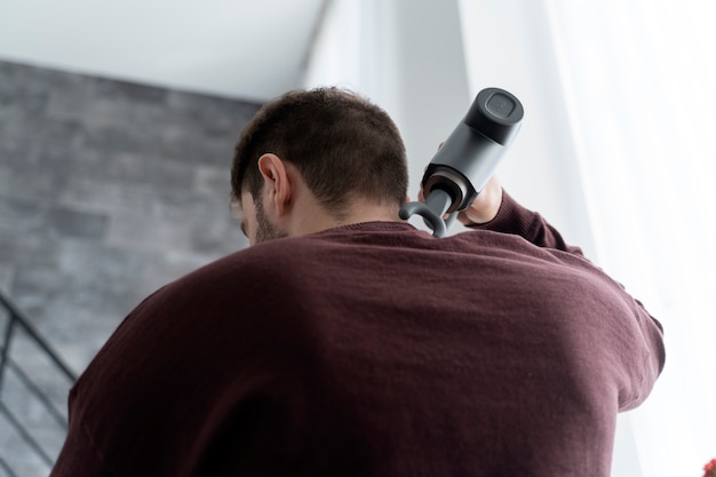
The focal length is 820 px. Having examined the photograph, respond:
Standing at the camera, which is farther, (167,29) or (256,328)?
(167,29)

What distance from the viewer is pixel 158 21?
406 centimetres

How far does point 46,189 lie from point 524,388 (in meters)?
3.99

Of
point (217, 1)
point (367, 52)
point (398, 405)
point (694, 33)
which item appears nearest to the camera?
point (398, 405)

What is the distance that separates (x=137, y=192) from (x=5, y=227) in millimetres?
688

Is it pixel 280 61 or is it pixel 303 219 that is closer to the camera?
pixel 303 219

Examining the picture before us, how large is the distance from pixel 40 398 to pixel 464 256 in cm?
336

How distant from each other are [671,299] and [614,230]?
7.5 inches

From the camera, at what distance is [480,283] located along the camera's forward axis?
818 millimetres

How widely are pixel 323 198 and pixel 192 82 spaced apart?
3.83m

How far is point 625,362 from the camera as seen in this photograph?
0.89m

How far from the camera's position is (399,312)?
767 millimetres

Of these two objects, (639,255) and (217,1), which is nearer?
(639,255)

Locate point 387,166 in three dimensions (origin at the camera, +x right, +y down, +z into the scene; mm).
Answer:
(38, -94, 1062)

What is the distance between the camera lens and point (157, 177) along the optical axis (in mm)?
4488

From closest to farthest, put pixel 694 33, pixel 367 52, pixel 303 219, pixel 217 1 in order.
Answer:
pixel 303 219 < pixel 694 33 < pixel 367 52 < pixel 217 1

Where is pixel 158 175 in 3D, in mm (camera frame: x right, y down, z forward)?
(-1100, -347, 4496)

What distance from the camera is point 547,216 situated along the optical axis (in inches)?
63.6

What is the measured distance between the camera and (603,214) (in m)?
1.45

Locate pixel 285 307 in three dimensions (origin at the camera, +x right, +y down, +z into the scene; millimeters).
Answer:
(-66, 62, 741)

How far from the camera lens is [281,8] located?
158 inches

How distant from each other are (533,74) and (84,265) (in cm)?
307

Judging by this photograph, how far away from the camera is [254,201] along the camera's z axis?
1111 mm
